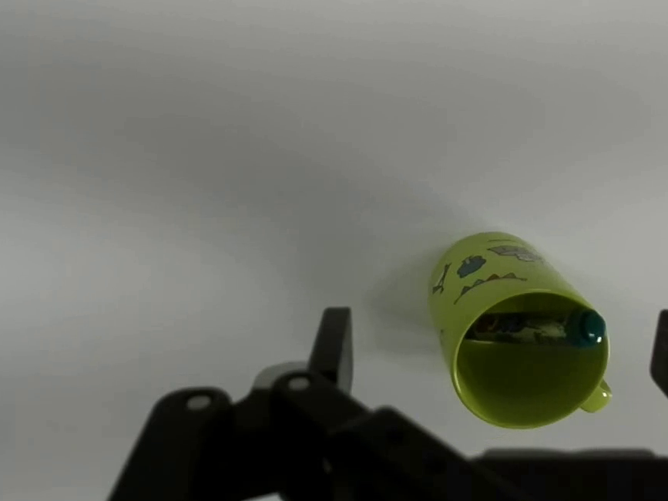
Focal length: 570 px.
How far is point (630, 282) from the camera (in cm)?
39.0
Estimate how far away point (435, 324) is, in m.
0.34
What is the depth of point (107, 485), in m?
0.41
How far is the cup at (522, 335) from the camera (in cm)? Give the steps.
True size ≈ 11.9 cm
Opposite edges: (489, 233), (550, 422)
Size in pixels = sqrt((550 - 489)^2 + (422 - 233)^2) = 199 px
Depth = focal length * true size / size in pixels = 570 * 11.9 / 199 = 34.1 cm
